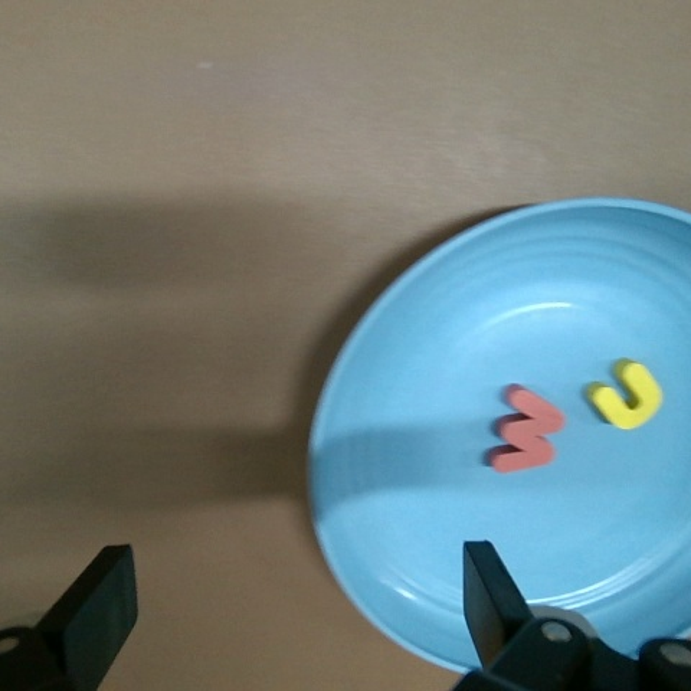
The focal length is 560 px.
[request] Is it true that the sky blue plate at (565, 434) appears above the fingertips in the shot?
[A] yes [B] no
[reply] A
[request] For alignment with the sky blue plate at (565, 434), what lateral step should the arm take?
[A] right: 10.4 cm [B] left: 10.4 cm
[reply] A
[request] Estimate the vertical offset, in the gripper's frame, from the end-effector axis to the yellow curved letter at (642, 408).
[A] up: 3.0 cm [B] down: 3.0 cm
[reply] A
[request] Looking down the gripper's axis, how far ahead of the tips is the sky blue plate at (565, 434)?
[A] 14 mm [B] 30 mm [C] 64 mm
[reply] C
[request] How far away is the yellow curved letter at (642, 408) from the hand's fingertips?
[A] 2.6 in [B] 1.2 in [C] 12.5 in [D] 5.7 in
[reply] D
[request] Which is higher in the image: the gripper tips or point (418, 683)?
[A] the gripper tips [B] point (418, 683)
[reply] A
